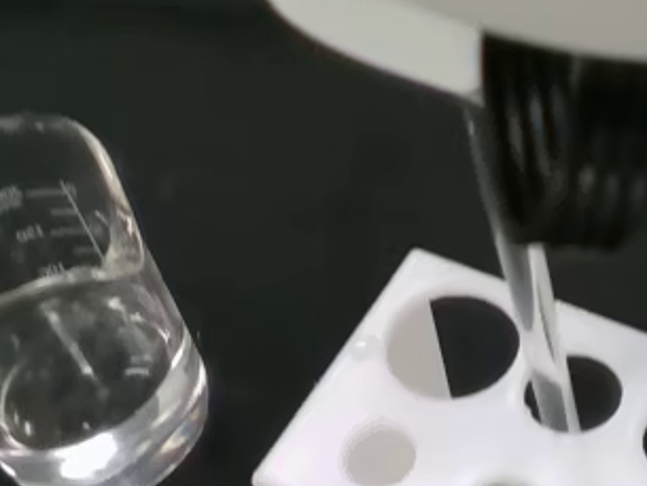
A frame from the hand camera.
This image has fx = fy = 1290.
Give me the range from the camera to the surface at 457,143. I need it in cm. 45.8 cm from the camera.
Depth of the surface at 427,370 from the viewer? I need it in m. Roughly 0.310 m from the viewpoint.
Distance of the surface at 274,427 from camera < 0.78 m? yes
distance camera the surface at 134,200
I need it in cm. I'd say 47.0 cm.
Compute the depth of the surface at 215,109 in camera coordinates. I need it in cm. Somewhere near 49.2 cm.
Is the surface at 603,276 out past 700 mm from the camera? no
